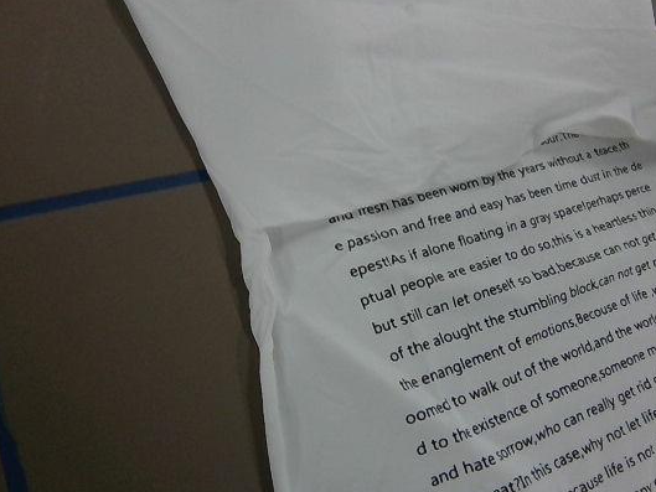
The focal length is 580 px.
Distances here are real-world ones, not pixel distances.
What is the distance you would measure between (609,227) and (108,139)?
419 mm

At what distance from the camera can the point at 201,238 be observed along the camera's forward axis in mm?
397

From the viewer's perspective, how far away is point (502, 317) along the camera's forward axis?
44.7cm

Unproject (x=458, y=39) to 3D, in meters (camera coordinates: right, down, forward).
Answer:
(0.118, -0.187, 0.533)

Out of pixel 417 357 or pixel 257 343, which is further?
pixel 417 357

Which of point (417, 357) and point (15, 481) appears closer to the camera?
point (15, 481)

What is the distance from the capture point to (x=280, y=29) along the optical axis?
0.48 m

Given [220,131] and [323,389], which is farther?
[220,131]

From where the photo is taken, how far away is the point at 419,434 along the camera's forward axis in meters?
0.39

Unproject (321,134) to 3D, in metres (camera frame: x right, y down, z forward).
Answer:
(-0.005, -0.086, 0.451)

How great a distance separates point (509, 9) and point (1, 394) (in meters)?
0.54

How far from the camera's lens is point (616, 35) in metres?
0.59

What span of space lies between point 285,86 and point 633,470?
15.62 inches

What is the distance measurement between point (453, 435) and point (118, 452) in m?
0.22

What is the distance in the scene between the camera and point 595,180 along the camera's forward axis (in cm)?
52.8

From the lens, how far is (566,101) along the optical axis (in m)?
0.54

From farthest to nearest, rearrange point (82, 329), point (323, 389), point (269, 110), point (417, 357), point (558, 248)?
point (558, 248)
point (269, 110)
point (417, 357)
point (323, 389)
point (82, 329)

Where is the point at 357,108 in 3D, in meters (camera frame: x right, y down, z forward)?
(0.024, -0.111, 0.470)

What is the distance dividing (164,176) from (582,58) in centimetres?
42.2

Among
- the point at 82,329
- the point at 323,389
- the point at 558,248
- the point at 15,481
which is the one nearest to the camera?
the point at 15,481

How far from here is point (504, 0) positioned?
0.57 metres

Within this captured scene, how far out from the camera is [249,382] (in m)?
0.37

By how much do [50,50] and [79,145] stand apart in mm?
78
